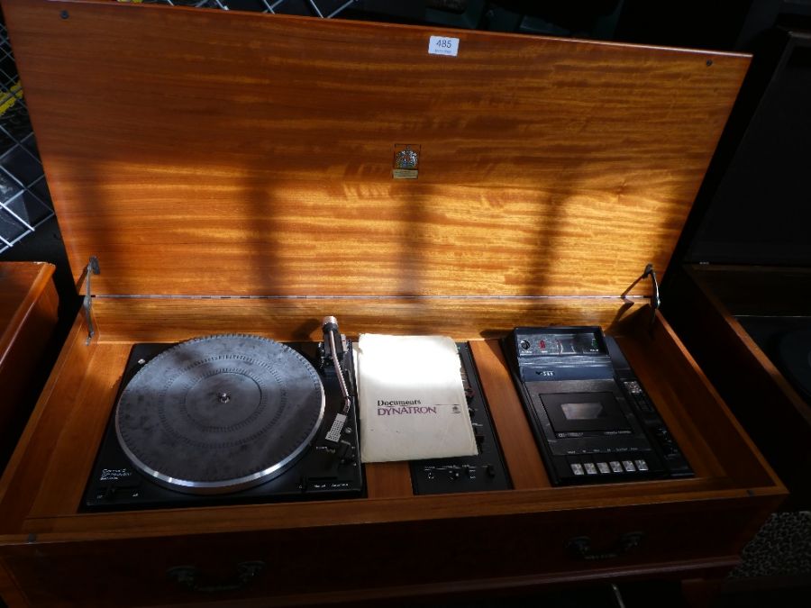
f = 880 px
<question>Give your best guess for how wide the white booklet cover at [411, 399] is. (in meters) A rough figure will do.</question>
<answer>Somewhere near 0.15 m.</answer>
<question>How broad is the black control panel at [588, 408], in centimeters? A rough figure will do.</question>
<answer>Somewhere near 17 cm.</answer>
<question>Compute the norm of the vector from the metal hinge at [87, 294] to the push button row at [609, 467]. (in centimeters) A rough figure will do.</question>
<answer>Estimated: 74 cm.</answer>
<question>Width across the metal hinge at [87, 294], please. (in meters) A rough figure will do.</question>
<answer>It's about 0.02 m across.</answer>
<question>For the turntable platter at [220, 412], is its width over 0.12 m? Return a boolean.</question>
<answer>True</answer>
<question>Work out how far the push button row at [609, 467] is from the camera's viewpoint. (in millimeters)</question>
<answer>It's roughly 1153 mm from the lens.</answer>
